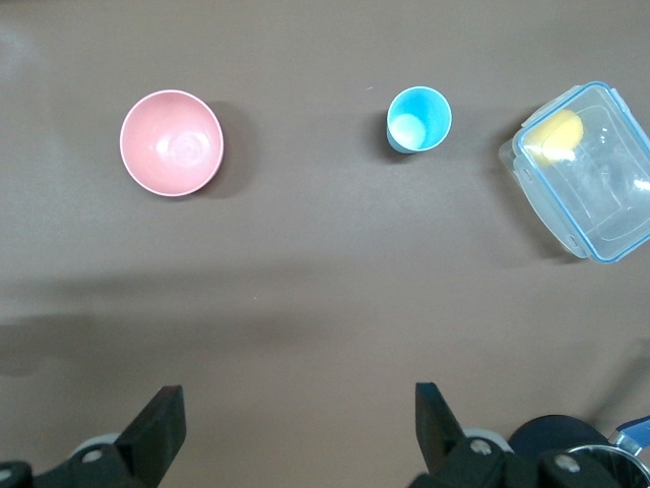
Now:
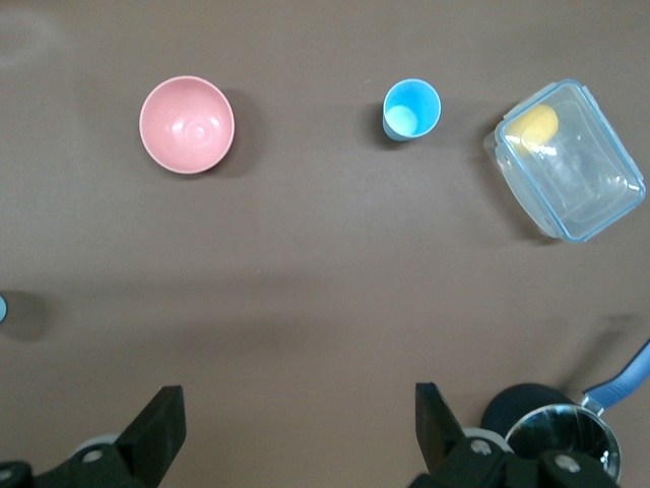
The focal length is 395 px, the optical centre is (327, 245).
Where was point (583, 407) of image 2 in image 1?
[619, 447]
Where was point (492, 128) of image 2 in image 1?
[508, 137]
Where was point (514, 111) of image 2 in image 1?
[534, 118]
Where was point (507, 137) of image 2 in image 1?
[526, 147]
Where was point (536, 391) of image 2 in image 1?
[565, 426]
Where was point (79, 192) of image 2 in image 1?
[60, 218]
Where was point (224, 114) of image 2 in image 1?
[213, 130]
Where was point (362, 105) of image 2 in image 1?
[364, 114]
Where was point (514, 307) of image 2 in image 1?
[536, 332]
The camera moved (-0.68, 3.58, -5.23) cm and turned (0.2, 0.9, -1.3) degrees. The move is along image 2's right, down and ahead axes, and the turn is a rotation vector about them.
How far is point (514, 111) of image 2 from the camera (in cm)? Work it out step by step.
In image 1: (534, 118)
Lens distortion: small
With the camera's turn undone = (534, 118) rotated by (-0.2, -0.9, 1.3) degrees = (529, 125)
Disparity in x = 529 - 514 = 15 px
Pixels from centre = 529 - 327 = 202 px
Depth = (focal length * move right - pixels from centre * move ahead) / disparity = (395 * (-0.68) - 202 * (-5.23)) / 15 = (-268.6 - (-1056.46)) / 15 = 787.86 / 15 = 52.5 cm
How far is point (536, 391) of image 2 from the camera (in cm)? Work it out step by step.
In image 1: (565, 426)
Lens distortion: small
With the camera's turn undone = (565, 426) rotated by (-0.2, -0.9, 1.3) degrees = (553, 431)
Disparity in y = 431 - 391 = 40 px
Pixels from centre = 431 - 245 = 186 px
Depth = (focal length * move down - pixels from centre * move ahead) / disparity = (395 * 3.58 - 186 * (-5.23)) / 40 = (1414.1 - (-972.78)) / 40 = 2386.88 / 40 = 59.7 cm
